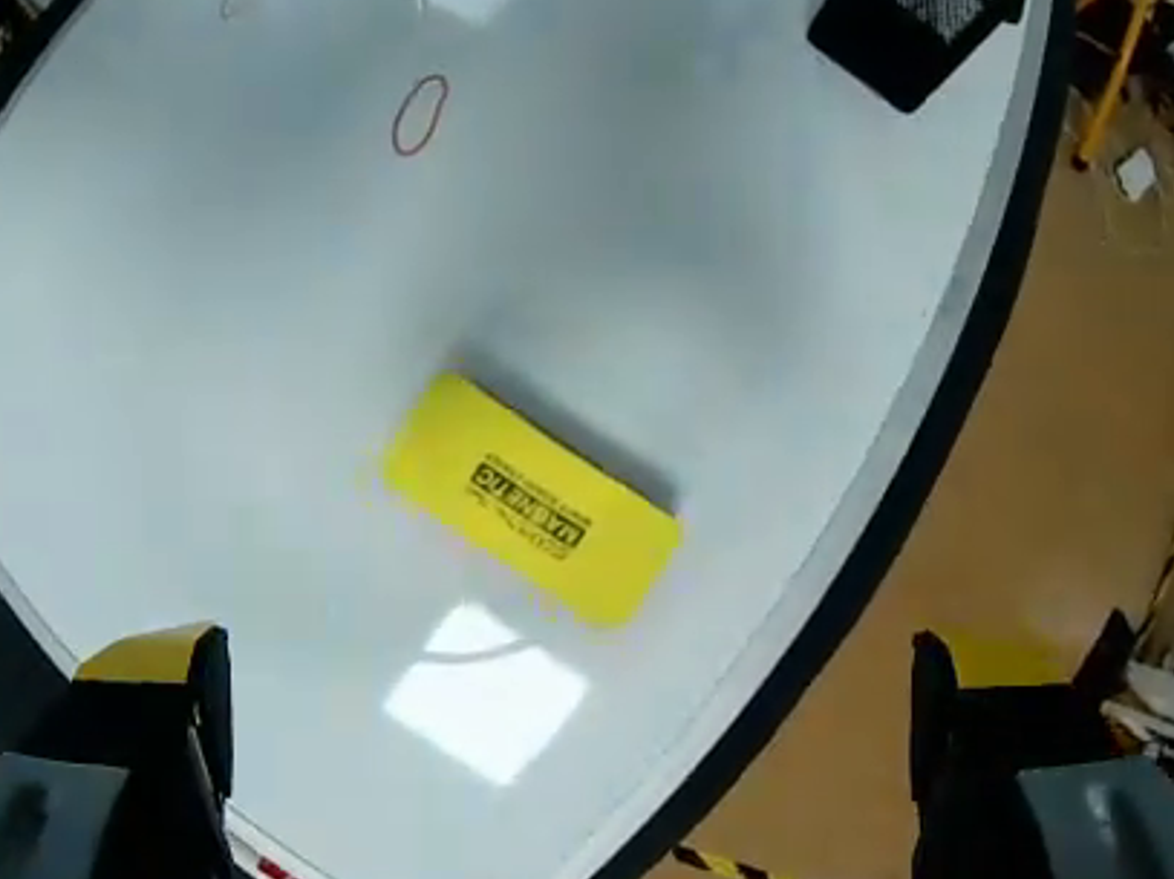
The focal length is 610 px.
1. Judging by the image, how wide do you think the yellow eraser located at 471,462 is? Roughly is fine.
It's about 0.05 m across.
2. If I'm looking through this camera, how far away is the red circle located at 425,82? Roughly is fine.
Looks like 0.26 m.
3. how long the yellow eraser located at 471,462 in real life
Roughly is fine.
My estimate is 0.11 m.
